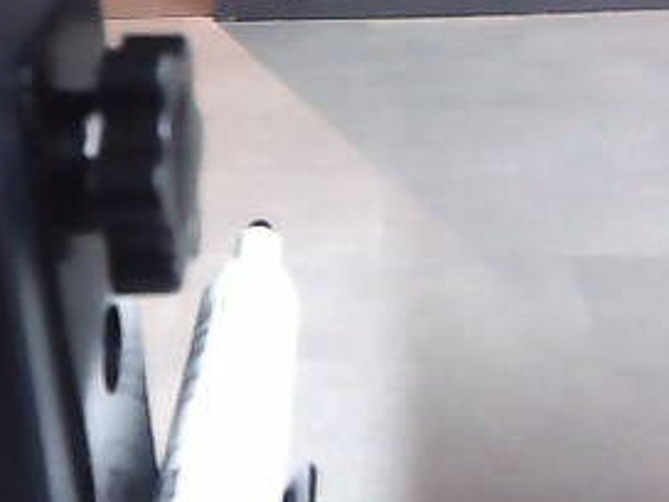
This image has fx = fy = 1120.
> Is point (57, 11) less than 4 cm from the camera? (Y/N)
N
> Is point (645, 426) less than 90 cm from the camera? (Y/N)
N
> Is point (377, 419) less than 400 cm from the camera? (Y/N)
Y
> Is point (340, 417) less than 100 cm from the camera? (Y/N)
N
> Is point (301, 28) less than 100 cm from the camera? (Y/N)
N
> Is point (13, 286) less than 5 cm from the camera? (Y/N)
N
